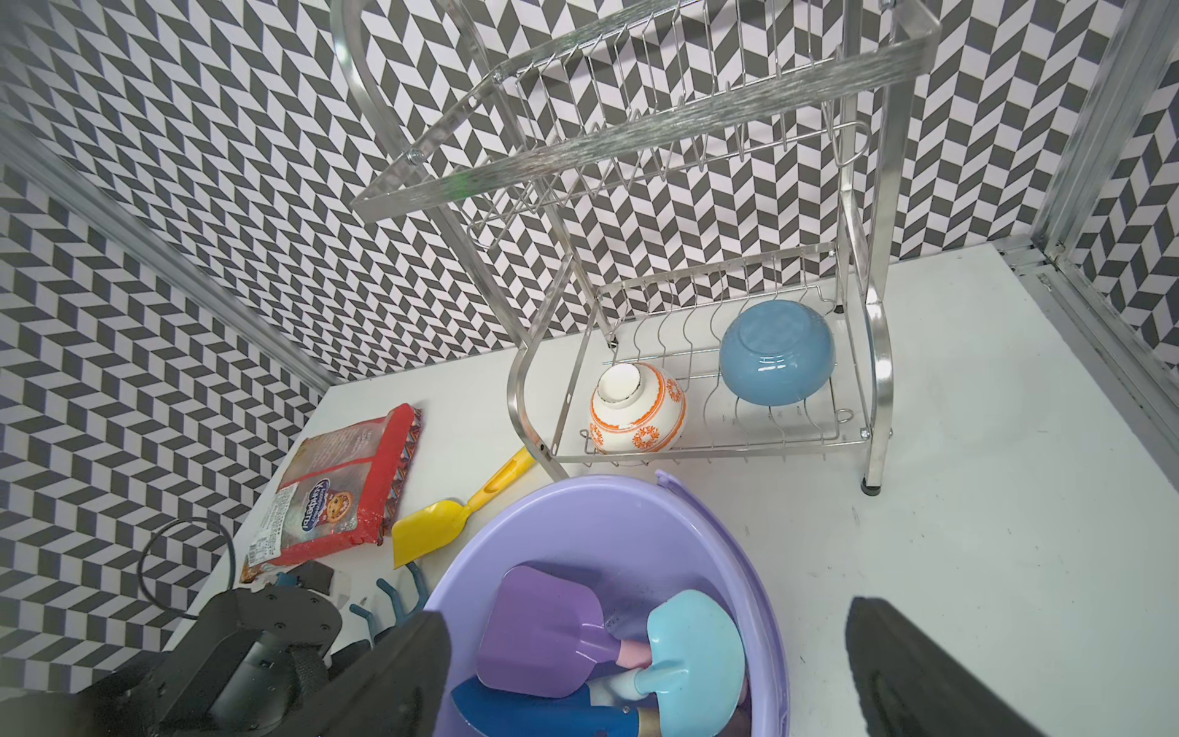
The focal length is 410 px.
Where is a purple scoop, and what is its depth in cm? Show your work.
Pixel: (541, 631)
Opposite edges: (488, 620), (630, 667)
Size in pixels = √((630 − 488)² + (667 − 620)²) = 150 px
Physical size ≈ 11.2 cm
Depth = focal length × physical size / size in pixels = 410 × 11.2 / 150 = 30.6 cm
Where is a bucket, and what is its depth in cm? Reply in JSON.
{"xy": [606, 511], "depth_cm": 29.0}
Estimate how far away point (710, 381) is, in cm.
50.9
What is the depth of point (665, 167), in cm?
48.5
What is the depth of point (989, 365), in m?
0.41
